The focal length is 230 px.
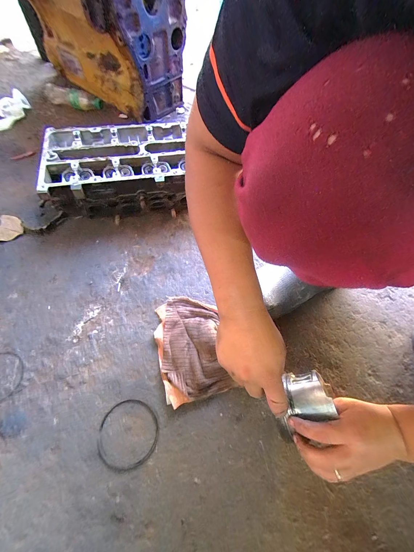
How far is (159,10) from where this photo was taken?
60.3 cm

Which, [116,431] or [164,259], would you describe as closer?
[116,431]

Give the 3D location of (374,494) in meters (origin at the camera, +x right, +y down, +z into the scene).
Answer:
(0.267, 0.350, 0.365)

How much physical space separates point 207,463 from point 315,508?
0.581 feet

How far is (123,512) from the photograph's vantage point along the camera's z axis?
33.6 cm

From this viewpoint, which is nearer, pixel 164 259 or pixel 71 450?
pixel 71 450

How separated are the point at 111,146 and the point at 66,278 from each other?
1.069ft

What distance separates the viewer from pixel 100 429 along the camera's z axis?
38.1 centimetres

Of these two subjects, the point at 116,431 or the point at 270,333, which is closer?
the point at 270,333

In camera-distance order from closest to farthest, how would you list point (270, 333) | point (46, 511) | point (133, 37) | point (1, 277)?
point (270, 333), point (46, 511), point (1, 277), point (133, 37)

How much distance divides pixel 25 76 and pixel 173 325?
1.217m

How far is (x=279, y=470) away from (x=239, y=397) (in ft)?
0.394

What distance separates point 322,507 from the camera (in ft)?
1.161

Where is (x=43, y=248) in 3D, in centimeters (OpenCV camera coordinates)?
(-38.5, -6.4, 53.7)

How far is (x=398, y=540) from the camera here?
0.343m

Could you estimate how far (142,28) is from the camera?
23.57 inches

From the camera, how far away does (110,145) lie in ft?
1.784

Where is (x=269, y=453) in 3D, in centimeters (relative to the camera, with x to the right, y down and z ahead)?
(10.3, 29.4, 37.9)

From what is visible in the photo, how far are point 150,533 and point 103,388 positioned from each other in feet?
0.700

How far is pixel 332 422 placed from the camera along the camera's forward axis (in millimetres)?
295

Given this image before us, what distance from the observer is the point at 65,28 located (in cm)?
75.3

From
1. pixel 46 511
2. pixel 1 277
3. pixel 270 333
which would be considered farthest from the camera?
pixel 1 277
